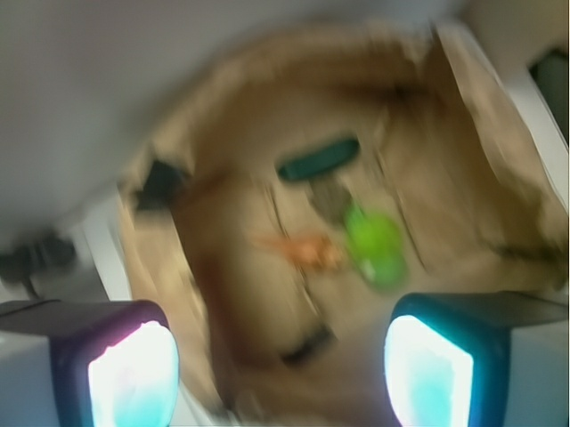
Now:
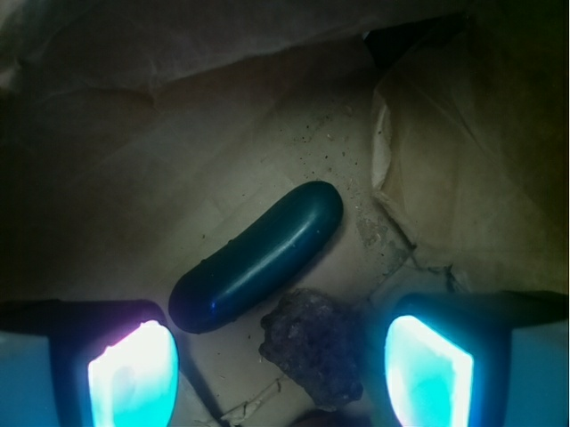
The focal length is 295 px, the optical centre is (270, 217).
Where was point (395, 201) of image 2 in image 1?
[382, 154]
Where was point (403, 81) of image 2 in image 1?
[405, 104]
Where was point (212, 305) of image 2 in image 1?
[294, 169]
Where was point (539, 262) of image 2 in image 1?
[442, 206]
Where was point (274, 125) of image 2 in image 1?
[342, 106]
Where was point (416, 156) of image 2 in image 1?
[399, 139]
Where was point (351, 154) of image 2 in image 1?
[371, 130]
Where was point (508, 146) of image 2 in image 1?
[445, 148]
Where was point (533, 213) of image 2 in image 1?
[448, 183]
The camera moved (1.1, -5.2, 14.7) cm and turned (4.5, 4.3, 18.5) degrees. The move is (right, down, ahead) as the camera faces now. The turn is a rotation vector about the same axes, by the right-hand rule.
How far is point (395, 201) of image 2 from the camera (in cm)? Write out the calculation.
Same point in image 1: (382, 154)
Lens distortion: small
Without the rotation = (382, 154) rotated by (-4.5, -4.3, -18.5) degrees = (335, 151)
Shift in x = 335 - 395 = -60 px
Pixels from centre = 335 - 270 = 65 px
Depth = (focal length * move right - pixels from centre * move ahead) / shift = (295 * 1.1 - 65 * 14.7) / (-60) = (324.5 - 955.5) / (-60) = -631 / (-60) = 10.5 cm
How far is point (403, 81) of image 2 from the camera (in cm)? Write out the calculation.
Same point in image 1: (405, 104)
Lens distortion: small
Without the rotation = (405, 104) rotated by (-4.5, -4.3, -18.5) degrees = (339, 101)
Shift in x = 339 - 403 = -64 px
Pixels from centre = 339 - 270 = 69 px
Depth = (focal length * move right - pixels from centre * move ahead) / shift = (295 * 1.1 - 69 * 14.7) / (-64) = (324.5 - 1014.3) / (-64) = -689.8 / (-64) = 10.8 cm
